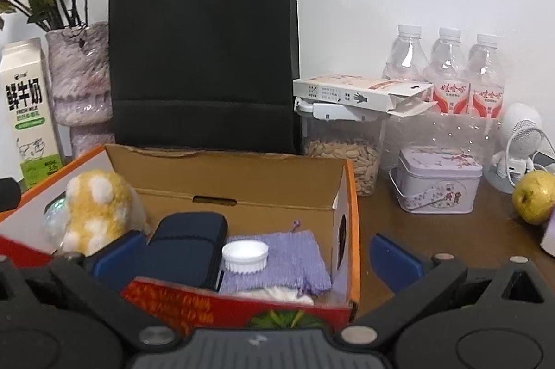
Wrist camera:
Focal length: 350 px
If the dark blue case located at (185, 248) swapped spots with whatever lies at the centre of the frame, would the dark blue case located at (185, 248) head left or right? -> right
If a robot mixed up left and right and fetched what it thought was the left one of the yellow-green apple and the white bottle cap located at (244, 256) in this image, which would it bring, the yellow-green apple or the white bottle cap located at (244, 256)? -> the yellow-green apple
